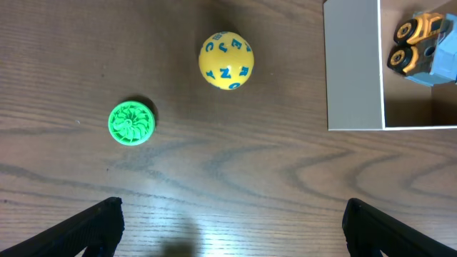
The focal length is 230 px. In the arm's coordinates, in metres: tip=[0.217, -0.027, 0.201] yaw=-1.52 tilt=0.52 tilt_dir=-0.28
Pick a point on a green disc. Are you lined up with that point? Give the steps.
Green disc: pixel (131, 121)
Spot straight below the gripper: (199, 159)
Offset right in the picture ≈ -0.081 m
Offset up in the picture ≈ 0.047 m
Picture right, in the arm's axes = (cos(yaw), sin(yaw)) = (cos(-1.52), sin(-1.52)) = (0.051, -0.999)
Picture up, in the arm's axes = (-sin(yaw), cos(yaw)) = (0.999, 0.051)
Move = offset right × picture right + offset up × picture up = -0.081 × (0.051, -0.999) + 0.047 × (0.999, 0.051) = (0.043, 0.083) m
Target = tip + move = (0.217, -0.027) + (0.043, 0.083) = (0.260, 0.056) m
Distance to move = √(0.043² + 0.083²) = 0.093 m
Lined up (within 0.02 m)? 0.093 ≥ 0.02, so no
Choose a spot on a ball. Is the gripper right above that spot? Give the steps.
Ball: pixel (226, 57)
Spot straight below the gripper: (199, 159)
Offset right in the picture ≈ 0.023 m
Offset up in the picture ≈ 0.115 m
Picture right, in the arm's axes = (cos(yaw), sin(yaw)) = (cos(-1.52), sin(-1.52)) = (0.051, -0.999)
Picture up, in the arm's axes = (-sin(yaw), cos(yaw)) = (0.999, 0.051)
Move = offset right × picture right + offset up × picture up = 0.023 × (0.051, -0.999) + 0.115 × (0.999, 0.051) = (0.116, -0.017) m
Target = tip + move = (0.217, -0.027) + (0.116, -0.017) = (0.333, -0.044) m
Distance to move = √(0.116² + (-0.017)²) = 0.117 m
Lined up (within 0.02 m)? 0.117 ≥ 0.02, so no
